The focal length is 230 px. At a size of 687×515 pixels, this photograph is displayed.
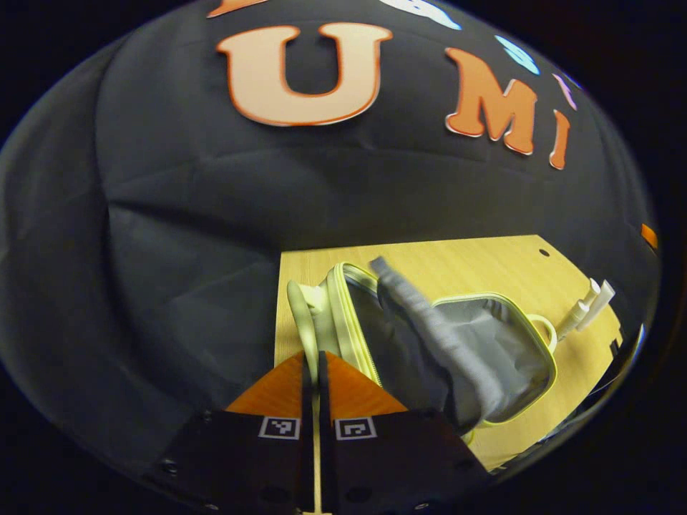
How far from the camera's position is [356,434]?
5.1cm

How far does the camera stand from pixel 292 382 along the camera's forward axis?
0.296ft

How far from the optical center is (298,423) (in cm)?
5.6

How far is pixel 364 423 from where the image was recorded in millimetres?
58

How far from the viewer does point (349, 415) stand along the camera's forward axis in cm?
6.6

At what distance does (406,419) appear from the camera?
0.058 m

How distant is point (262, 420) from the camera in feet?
0.180

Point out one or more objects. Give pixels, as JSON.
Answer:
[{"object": "small pale-yellow suitcase", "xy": [465, 343]}, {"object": "raised lid", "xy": [302, 315]}, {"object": "wooden table", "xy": [486, 261]}]

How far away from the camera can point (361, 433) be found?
5.2 cm
